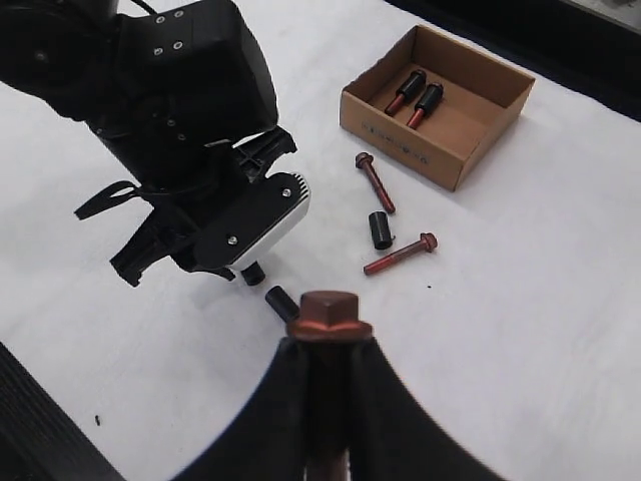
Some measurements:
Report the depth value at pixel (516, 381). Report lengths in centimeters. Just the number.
40.1
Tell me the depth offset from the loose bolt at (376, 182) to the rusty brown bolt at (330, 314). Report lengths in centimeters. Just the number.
-38.7
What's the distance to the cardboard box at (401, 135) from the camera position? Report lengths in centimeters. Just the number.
48.8
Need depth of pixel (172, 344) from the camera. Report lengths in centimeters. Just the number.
41.7
